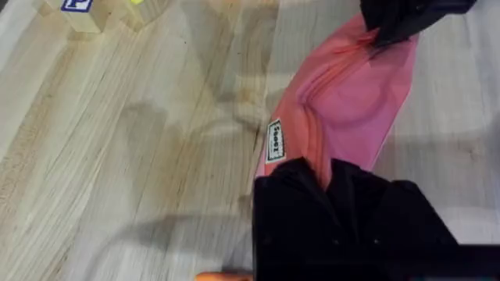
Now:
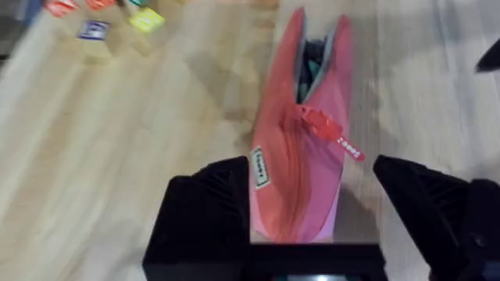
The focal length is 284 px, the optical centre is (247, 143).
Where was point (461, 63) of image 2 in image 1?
[484, 39]
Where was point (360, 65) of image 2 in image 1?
hidden
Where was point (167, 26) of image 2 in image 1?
out of view
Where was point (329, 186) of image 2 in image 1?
moved
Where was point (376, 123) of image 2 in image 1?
hidden
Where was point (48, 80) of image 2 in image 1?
[28, 58]
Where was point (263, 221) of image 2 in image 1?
hidden
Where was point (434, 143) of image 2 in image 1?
[454, 126]
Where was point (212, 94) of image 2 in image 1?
[210, 73]
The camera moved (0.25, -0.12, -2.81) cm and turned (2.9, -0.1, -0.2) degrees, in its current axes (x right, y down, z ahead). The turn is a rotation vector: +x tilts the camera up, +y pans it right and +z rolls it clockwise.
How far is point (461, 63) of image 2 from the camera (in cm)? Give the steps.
In image 1: (484, 39)
Lens distortion: small
Without the rotation = (484, 39) rotated by (-2.9, 0.1, 0.2) degrees = (481, 56)
Parallax in x = 481 − 461 = 20 px
Pixels from centre = 481 − 247 = 234 px
Depth = (focal length × move right − pixels from centre × move ahead) ÷ parallax = (284 × 0.25 − 234 × (-2.81)) ÷ 20 = (71 − (-657.54)) ÷ 20 = 728.54 ÷ 20 = 36.4 cm
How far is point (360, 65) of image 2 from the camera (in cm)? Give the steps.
In image 1: hidden, so can't triangulate
Depth by eye ≈ 36.2 cm
